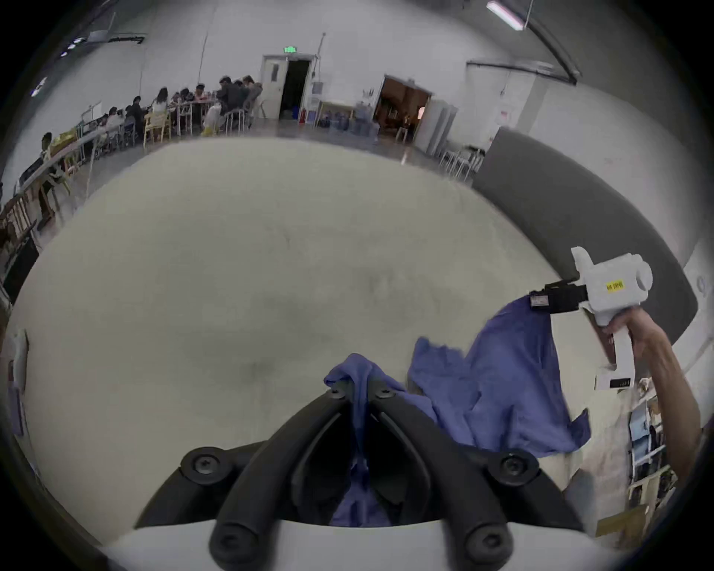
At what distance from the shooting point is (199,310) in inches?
9.26

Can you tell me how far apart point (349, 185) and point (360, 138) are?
5.219m

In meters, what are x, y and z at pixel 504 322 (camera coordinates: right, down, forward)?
(0.293, 0.074, 0.354)

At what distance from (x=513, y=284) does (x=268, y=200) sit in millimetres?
681

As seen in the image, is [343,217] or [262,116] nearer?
[343,217]

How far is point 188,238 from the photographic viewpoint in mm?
310

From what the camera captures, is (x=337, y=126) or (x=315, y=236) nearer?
(x=315, y=236)

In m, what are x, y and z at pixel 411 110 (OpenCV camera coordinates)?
(1.797, -5.871, 5.342)

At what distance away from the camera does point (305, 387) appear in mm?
216

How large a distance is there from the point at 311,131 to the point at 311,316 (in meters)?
5.430

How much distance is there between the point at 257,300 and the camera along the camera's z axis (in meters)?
0.274

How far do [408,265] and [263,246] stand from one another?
10.91 inches

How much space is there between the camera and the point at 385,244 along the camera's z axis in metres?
0.442

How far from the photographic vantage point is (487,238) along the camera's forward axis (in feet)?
2.144

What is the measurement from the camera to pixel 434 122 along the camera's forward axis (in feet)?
15.337

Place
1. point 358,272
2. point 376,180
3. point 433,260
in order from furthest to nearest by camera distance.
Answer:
point 376,180
point 433,260
point 358,272

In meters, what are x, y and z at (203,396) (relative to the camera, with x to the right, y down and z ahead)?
(-0.168, 0.121, 0.172)

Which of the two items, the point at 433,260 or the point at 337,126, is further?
the point at 337,126

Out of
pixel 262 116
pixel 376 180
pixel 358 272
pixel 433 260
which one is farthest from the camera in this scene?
pixel 262 116

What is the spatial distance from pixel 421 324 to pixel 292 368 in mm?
202

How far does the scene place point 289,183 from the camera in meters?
0.537

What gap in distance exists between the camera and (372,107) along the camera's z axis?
15.469ft

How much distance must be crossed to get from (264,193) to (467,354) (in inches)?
22.21
